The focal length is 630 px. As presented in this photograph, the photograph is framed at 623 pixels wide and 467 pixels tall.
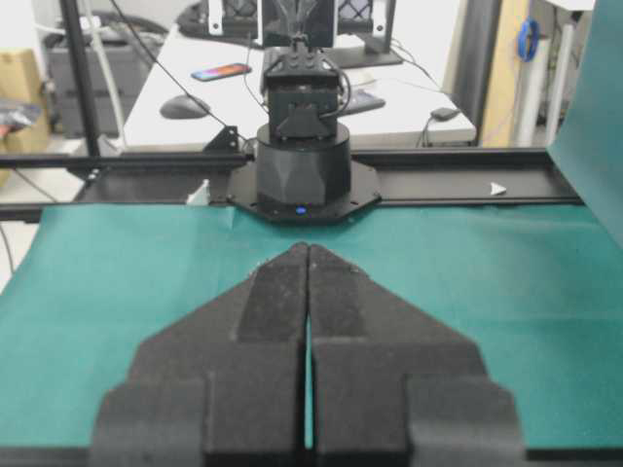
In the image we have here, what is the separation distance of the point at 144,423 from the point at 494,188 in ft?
2.754

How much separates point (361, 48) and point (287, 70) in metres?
0.882

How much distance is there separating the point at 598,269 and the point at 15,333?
0.601 m

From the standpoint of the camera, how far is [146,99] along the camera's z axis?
3.980 feet

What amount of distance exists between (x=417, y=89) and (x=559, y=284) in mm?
688

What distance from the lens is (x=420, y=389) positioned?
8.3cm

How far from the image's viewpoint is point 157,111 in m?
1.153

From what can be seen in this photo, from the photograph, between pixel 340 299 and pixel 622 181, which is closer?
pixel 340 299

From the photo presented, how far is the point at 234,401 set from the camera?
8.1 centimetres

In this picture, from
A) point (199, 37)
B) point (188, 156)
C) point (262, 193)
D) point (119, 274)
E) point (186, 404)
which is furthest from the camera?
point (199, 37)

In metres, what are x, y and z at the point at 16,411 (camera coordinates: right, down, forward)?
(-0.235, 0.136, 0.510)

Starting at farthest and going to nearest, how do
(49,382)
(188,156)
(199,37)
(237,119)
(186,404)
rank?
(199,37), (237,119), (188,156), (49,382), (186,404)

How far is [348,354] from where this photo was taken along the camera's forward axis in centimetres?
9.4

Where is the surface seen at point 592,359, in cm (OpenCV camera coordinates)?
(25.5, 10.5, 56.6)

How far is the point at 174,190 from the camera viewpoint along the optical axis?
864 mm

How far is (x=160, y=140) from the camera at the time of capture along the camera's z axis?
3.373ft

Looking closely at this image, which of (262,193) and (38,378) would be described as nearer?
(38,378)

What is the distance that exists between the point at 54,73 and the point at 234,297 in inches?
108.96

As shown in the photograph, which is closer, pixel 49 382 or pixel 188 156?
pixel 49 382

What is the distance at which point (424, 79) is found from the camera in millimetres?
1323

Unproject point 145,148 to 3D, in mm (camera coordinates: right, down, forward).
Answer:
(-263, -153, 1028)

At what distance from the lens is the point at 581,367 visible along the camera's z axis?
55.8 cm

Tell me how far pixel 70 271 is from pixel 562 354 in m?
0.504
